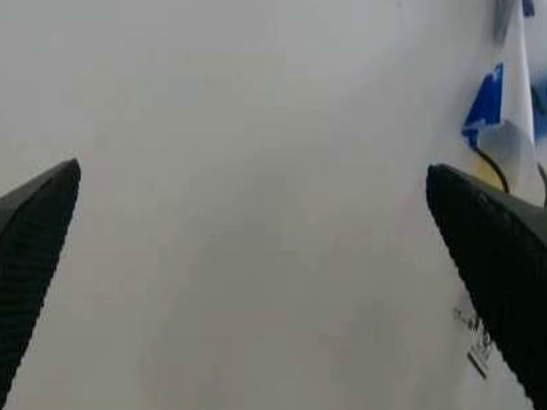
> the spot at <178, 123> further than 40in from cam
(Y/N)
N
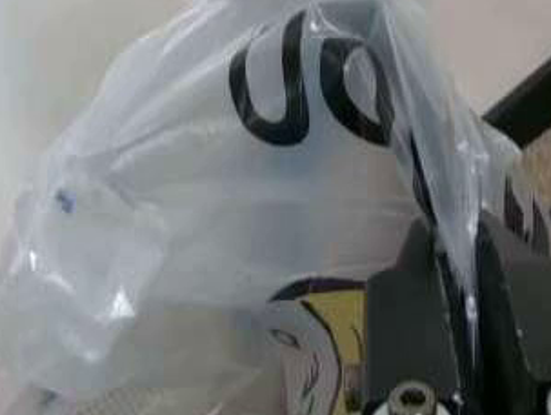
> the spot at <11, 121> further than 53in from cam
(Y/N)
N
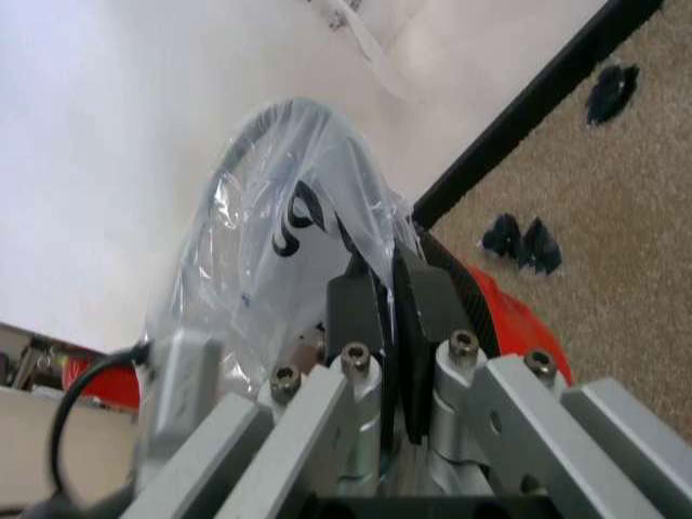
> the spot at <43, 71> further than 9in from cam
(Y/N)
Y
